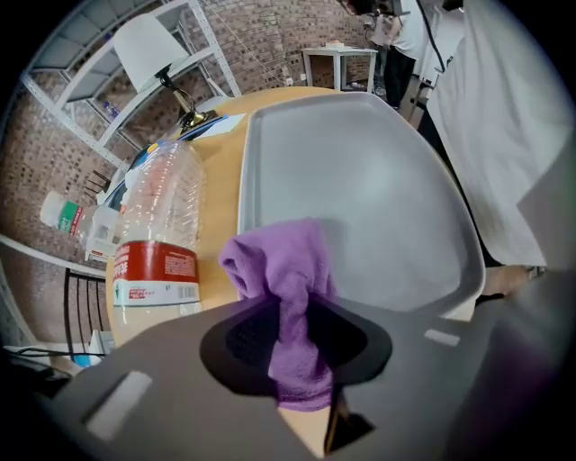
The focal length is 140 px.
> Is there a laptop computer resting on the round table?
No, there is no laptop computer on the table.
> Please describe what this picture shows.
The picture shows a gripper holding a purple cloth over a grey tray on a table, with plastic bottles and a lamp to the left and a person partly visible in the background.
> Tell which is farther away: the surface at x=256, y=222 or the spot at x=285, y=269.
For the surface at x=256, y=222 versus the spot at x=285, y=269, the deeper object is the surface at x=256, y=222.
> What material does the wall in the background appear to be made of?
The wall appears to be made of brick.
